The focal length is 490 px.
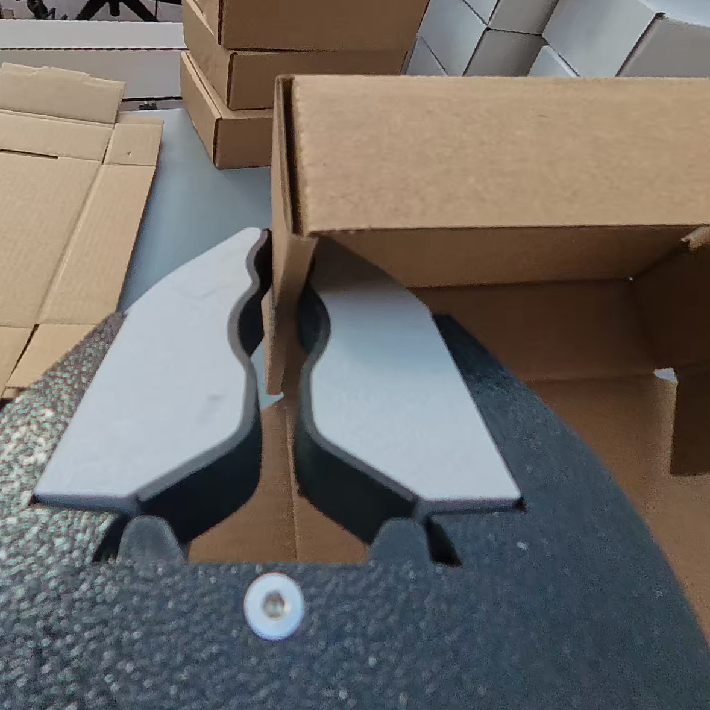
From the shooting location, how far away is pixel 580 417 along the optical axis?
196 millimetres

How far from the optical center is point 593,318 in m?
0.21

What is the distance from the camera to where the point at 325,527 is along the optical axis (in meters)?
0.16

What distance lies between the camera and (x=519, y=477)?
7.4 cm

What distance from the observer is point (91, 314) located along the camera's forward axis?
9.39 inches

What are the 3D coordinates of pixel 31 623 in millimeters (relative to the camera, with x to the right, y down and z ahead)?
(-32, 26, 48)

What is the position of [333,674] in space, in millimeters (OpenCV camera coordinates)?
(-3, 28, 50)

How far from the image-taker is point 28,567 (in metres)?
0.06

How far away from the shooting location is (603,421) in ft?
0.65

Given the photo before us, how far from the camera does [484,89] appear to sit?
0.10 metres

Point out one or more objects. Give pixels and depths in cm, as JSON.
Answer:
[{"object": "brown cardboard box", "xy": [545, 158], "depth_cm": 9.2}]
